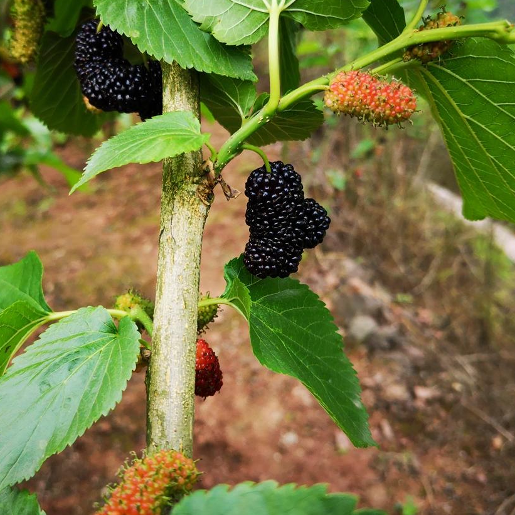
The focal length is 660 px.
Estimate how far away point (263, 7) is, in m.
0.165
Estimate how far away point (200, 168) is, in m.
0.152
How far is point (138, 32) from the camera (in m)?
0.162
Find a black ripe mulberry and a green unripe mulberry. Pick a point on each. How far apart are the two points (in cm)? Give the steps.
Black ripe mulberry: at (280, 221), depth ≈ 16.7 cm
Green unripe mulberry: at (26, 27), depth ≈ 20.5 cm
Gap across the image ≈ 9.8 cm
Depth gap = 20.5 - 16.7 = 3.8 cm
Straight-line distance = √(gap across the image² + depth gap²) = √(9.8² + 3.8²) = 10.5 cm
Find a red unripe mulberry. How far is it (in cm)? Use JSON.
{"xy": [371, 98], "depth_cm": 15.4}
